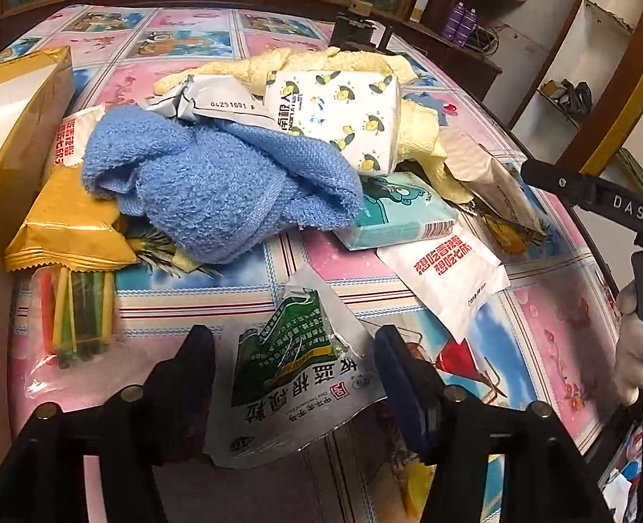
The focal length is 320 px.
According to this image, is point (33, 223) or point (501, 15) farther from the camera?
point (501, 15)

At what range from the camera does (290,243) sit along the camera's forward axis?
16.7 cm

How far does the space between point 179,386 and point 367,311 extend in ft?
0.341

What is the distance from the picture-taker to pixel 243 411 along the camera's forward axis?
0.108 meters

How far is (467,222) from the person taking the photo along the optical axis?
232 millimetres

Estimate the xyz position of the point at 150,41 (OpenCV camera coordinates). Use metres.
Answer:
(-0.215, -0.285, 0.292)

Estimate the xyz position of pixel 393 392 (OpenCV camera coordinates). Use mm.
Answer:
(23, 41, 92)

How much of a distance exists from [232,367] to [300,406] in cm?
3.4

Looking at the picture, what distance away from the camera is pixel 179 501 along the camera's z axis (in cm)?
8.3

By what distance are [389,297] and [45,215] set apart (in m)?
0.172

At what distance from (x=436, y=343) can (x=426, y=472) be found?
68 millimetres

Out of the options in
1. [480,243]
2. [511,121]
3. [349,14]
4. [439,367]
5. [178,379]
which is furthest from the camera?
[511,121]

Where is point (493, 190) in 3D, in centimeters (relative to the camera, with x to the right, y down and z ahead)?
(12.8, -5.1, 20.7)

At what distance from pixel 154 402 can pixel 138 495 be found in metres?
0.029

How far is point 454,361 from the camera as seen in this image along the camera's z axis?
6.11 inches

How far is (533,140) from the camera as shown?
3.718 ft

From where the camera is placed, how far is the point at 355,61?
0.238 metres

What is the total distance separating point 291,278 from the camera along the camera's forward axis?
15.2cm

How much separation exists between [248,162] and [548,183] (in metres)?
0.183

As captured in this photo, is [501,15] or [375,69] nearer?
[375,69]

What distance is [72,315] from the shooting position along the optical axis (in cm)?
9.8

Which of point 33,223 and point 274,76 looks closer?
point 33,223

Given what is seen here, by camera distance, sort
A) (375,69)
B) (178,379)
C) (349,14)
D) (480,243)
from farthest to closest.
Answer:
1. (349,14)
2. (375,69)
3. (480,243)
4. (178,379)
